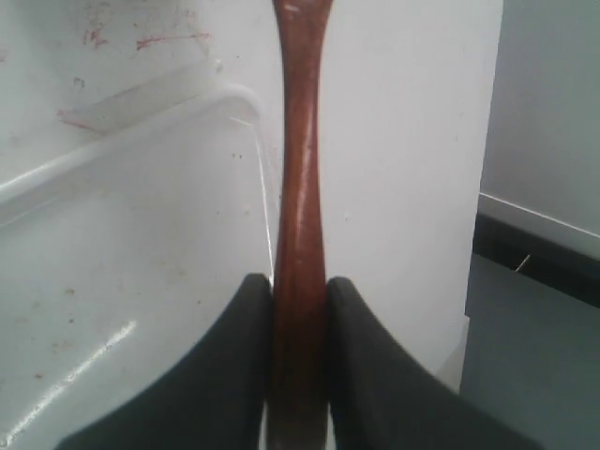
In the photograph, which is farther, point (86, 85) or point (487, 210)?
point (487, 210)

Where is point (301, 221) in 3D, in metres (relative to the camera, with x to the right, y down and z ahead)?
(0.001, 0.004, 0.107)

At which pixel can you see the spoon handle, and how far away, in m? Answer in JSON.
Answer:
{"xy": [300, 187], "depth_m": 0.108}

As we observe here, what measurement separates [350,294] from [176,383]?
0.05 metres

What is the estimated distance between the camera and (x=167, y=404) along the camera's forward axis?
68 millimetres

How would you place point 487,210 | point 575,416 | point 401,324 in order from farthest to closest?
1. point 487,210
2. point 575,416
3. point 401,324

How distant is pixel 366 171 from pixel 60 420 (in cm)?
27.3

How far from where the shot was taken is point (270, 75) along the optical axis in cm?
28.2

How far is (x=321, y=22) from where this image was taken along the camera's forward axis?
11.1cm

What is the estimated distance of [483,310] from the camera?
1.10 meters

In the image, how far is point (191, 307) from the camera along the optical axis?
0.29 meters

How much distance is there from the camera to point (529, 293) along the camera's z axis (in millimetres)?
1063

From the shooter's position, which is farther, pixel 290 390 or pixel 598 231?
pixel 598 231

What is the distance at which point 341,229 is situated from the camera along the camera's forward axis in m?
0.39

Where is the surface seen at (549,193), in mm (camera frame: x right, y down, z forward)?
(536, -23, 996)

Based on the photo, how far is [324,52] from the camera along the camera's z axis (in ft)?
1.03

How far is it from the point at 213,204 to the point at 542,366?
1.00 metres

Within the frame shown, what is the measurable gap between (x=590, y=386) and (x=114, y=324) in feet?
3.43
